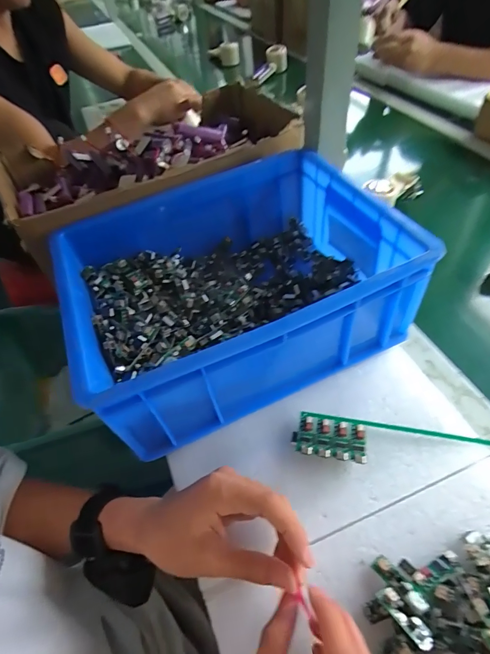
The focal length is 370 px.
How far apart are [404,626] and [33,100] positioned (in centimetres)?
105.4

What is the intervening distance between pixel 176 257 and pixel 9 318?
845mm

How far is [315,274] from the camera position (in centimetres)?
47.8

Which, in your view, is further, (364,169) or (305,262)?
(364,169)

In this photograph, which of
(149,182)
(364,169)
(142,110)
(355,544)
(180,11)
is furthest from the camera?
(180,11)

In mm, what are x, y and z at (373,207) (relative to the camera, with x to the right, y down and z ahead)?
(135, -125, 385)

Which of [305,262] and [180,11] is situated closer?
[305,262]

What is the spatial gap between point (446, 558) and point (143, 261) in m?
0.436

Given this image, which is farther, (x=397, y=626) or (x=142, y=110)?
(x=142, y=110)

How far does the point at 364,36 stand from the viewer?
33.17 inches

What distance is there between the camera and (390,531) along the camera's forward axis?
30.3 cm

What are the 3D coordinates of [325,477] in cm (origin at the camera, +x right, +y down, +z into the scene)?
(7.2, 13.4, 32.9)

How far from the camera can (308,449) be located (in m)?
0.336

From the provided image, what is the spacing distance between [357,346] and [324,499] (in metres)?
0.171

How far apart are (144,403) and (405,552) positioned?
9.46 inches

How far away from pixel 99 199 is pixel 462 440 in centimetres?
46.3

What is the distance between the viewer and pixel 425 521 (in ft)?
1.000

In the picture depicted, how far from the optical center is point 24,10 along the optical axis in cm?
81.4

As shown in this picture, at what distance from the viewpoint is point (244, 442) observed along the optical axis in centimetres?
36.6

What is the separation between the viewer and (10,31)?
84.1 cm

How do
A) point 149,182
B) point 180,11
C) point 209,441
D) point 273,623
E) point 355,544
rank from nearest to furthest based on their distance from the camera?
point 273,623 < point 355,544 < point 209,441 < point 149,182 < point 180,11

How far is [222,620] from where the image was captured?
28.2 cm

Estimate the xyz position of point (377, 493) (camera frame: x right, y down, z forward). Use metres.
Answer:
(0.115, 0.144, 0.320)
